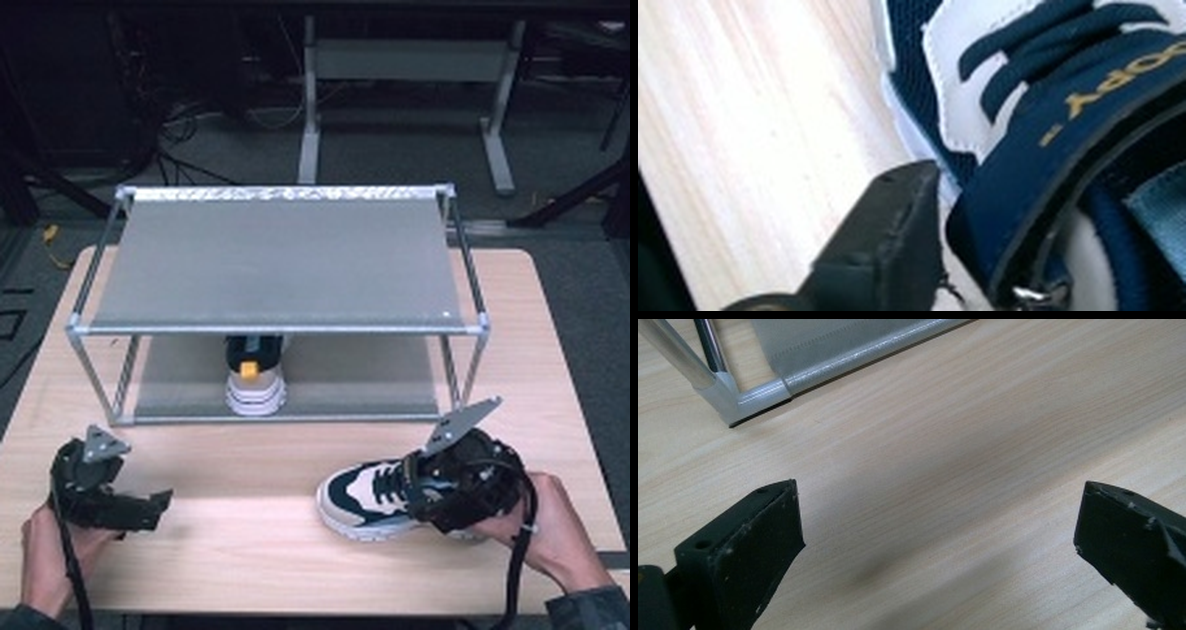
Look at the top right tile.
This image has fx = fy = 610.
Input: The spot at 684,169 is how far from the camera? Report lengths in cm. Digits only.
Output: 21.5
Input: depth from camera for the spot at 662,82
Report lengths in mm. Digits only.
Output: 225
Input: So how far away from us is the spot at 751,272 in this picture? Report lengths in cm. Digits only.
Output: 20.1
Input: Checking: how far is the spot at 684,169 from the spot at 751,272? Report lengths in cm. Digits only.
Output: 4.2
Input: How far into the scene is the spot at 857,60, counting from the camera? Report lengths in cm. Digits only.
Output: 20.9
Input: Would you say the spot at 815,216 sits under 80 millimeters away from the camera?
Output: No.
